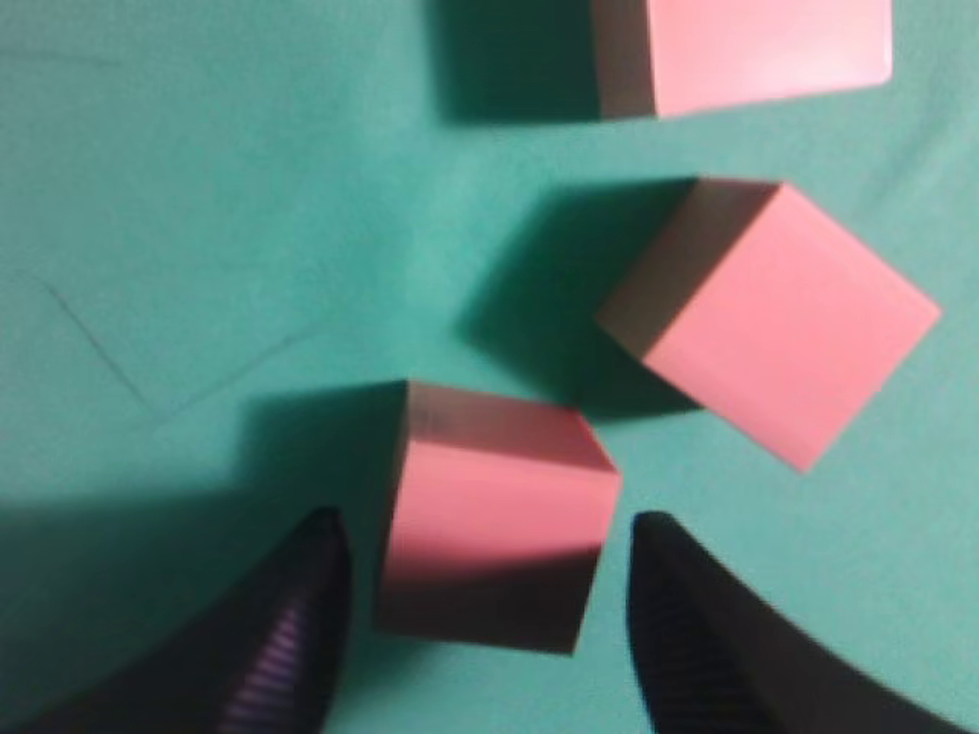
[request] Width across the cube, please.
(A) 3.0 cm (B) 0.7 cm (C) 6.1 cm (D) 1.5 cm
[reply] A
